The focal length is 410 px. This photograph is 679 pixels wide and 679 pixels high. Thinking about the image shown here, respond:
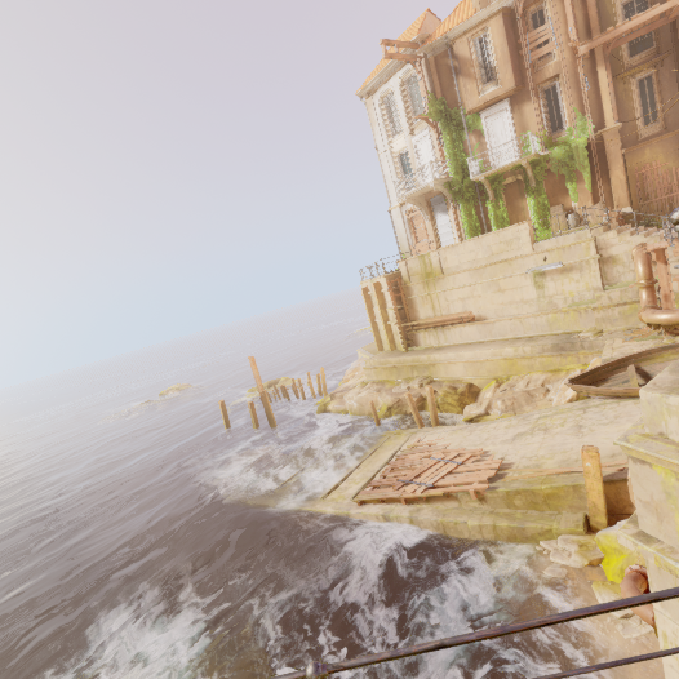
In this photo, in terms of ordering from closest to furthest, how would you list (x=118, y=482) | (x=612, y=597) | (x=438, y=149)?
(x=612, y=597) → (x=438, y=149) → (x=118, y=482)

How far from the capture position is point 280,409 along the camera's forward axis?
36806 mm

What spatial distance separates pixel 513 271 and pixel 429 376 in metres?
7.25

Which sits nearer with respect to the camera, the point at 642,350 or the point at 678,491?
the point at 678,491

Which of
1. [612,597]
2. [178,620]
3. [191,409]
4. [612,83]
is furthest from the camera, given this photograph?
[191,409]

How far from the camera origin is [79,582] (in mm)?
17073

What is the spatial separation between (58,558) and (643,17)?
37.9 metres

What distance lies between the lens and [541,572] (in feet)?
32.0

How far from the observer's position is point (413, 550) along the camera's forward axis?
504 inches

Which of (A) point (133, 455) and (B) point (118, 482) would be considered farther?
(A) point (133, 455)

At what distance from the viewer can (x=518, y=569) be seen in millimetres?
10360

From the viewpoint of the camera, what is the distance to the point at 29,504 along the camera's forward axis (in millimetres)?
30022

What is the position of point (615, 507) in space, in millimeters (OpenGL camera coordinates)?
(6850, -4215, -10011)

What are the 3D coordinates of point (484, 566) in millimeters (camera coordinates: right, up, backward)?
(4020, -6299, -11083)

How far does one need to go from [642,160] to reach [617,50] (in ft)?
19.0

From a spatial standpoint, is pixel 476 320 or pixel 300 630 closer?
pixel 300 630

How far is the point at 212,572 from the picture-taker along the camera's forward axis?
15159 mm

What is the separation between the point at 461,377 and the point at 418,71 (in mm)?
18792

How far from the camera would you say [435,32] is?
2568cm

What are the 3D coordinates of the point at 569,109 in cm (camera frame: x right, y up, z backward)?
(1228, 1218, -2260)

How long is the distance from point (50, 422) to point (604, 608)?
301ft

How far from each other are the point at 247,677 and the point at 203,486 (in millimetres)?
14923

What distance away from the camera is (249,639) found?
1064cm
